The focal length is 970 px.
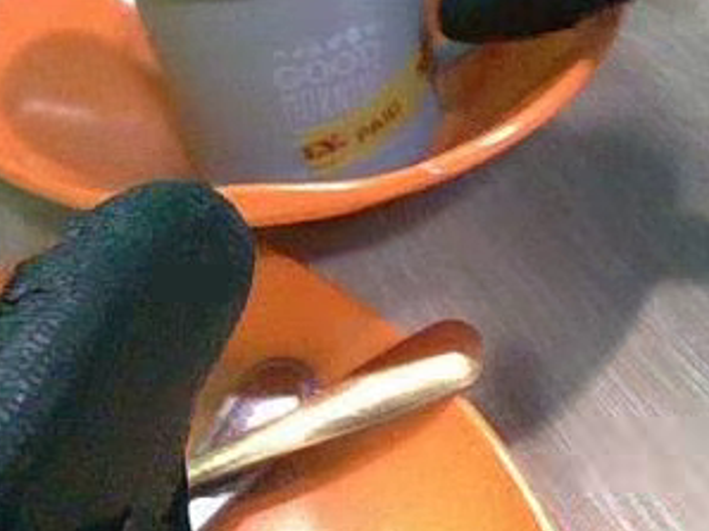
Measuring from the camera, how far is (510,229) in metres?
0.269

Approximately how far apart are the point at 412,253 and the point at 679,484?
0.093 m

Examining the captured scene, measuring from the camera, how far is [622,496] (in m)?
0.217

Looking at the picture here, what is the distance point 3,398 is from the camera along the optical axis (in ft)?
0.224

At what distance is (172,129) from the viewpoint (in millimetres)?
298

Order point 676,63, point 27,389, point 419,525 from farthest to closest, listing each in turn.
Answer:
point 676,63 → point 419,525 → point 27,389

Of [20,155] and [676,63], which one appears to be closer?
[20,155]

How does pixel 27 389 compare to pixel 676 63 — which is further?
pixel 676 63

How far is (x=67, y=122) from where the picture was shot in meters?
0.282

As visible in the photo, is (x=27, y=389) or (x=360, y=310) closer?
(x=27, y=389)

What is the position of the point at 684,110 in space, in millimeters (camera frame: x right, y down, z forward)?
(101, -47, 287)

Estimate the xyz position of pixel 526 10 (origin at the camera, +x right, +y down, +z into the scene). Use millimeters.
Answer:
(43, -64, 235)

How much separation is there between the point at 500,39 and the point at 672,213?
69 millimetres

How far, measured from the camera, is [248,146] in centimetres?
26.8

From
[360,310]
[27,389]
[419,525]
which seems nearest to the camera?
[27,389]

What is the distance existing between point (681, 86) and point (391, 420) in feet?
0.484

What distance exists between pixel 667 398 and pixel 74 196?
14.9cm

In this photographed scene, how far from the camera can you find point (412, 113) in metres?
0.271

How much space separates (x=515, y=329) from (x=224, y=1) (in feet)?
0.356

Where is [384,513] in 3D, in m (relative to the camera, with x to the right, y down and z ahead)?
(0.007, 0.052, 0.216)

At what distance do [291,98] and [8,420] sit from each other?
192 mm

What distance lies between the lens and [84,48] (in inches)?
11.77

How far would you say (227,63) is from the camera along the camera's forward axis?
245 mm
